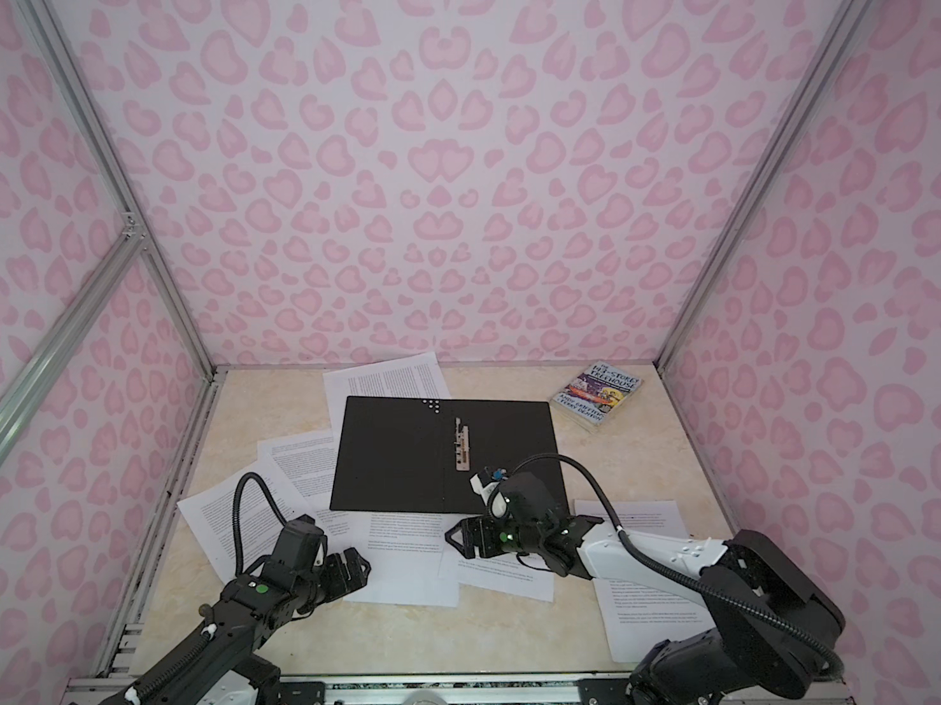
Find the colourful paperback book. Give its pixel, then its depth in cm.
(597, 392), 114.7 cm
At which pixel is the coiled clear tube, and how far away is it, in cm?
(420, 695), 78.5 cm
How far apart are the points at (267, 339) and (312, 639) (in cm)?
71.8
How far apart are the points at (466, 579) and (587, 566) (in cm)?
30.5
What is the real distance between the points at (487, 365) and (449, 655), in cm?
69.6
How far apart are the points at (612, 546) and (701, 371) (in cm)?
73.8
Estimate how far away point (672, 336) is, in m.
1.194
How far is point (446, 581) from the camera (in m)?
0.876
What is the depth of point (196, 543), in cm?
91.8
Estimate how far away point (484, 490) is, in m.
0.823
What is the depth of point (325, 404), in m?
1.157
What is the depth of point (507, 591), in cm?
86.8
